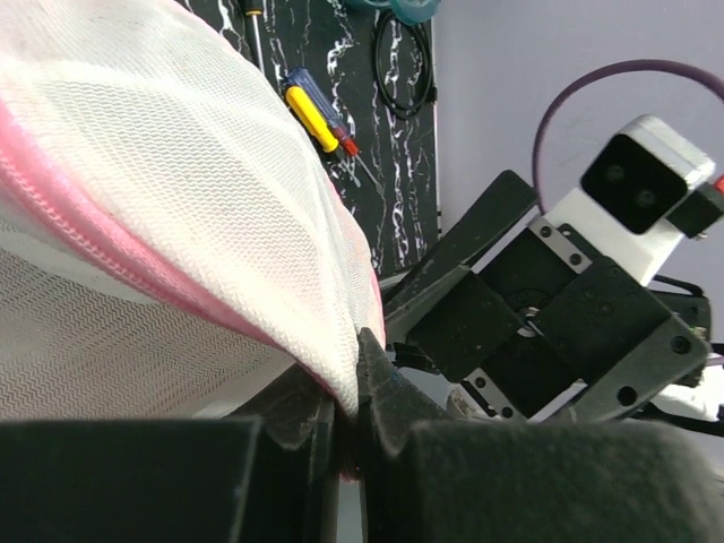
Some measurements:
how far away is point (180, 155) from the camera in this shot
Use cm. Approximately 10.7 cm
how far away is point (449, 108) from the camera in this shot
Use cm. Approximately 80.1 cm
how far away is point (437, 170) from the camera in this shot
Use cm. Approximately 83.0 cm
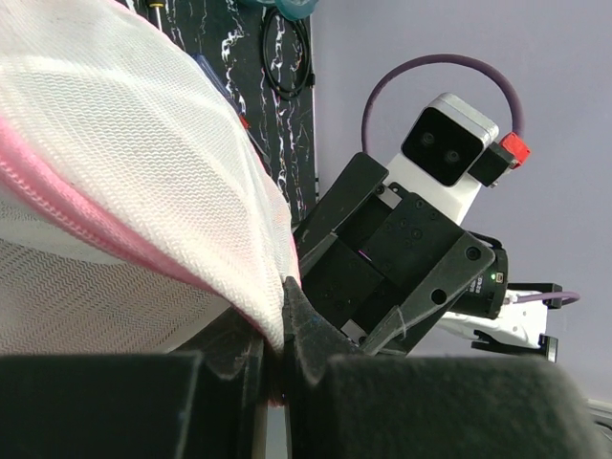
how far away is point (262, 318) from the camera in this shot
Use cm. Approximately 9.4 cm
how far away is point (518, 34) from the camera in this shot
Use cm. Approximately 64.5 cm
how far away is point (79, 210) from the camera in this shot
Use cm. Approximately 8.4 cm
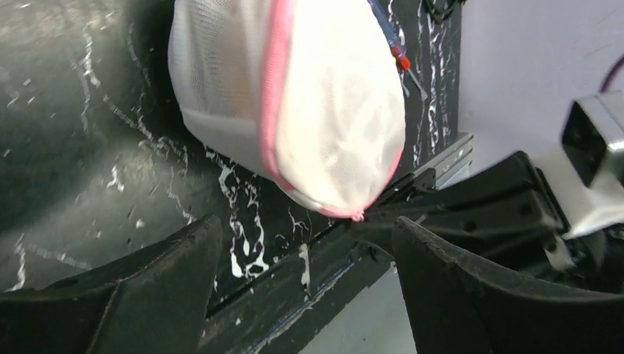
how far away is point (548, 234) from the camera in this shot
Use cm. Approximately 19.6 cm
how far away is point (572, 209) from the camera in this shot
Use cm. Approximately 19.8 cm
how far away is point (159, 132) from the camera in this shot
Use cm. Approximately 22.7 cm
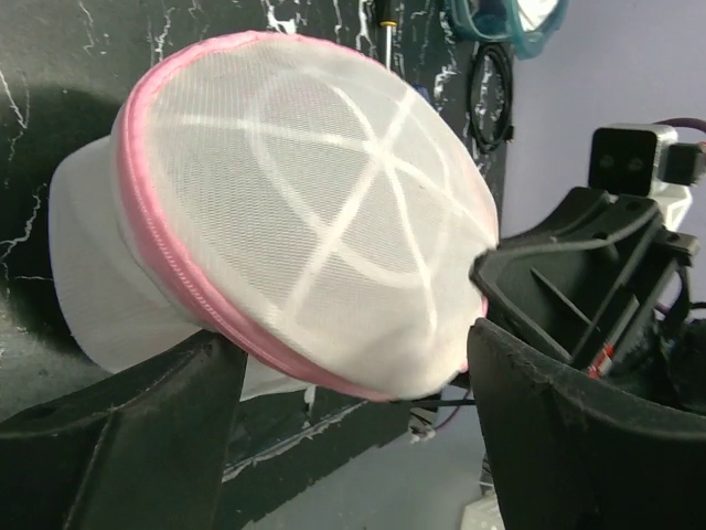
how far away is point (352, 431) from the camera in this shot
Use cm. Approximately 46.4 cm
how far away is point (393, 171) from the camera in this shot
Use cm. Approximately 16.9 cm
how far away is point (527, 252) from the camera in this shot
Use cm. Approximately 21.7 cm
